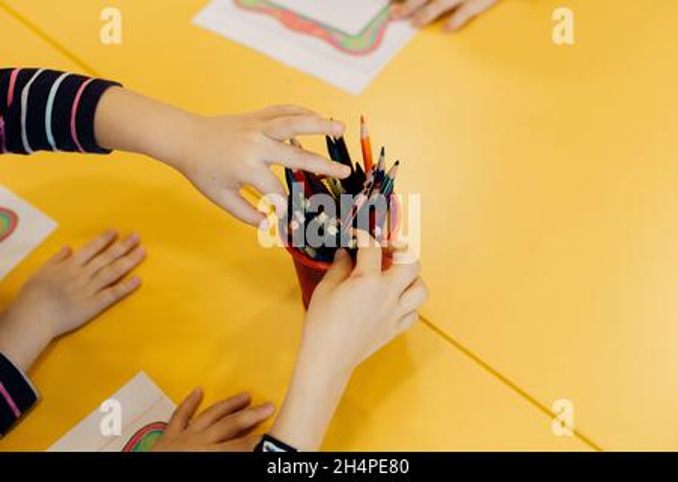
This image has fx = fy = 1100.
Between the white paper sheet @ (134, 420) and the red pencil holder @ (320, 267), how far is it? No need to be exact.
0.19 metres
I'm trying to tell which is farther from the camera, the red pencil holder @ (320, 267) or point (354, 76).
Point (354, 76)
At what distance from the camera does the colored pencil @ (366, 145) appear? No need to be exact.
0.78 metres
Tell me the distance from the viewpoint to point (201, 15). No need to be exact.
1.06 metres
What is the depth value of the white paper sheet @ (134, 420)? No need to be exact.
0.84 metres
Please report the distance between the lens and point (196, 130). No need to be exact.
0.84 metres
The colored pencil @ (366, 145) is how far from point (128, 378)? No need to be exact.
0.27 metres
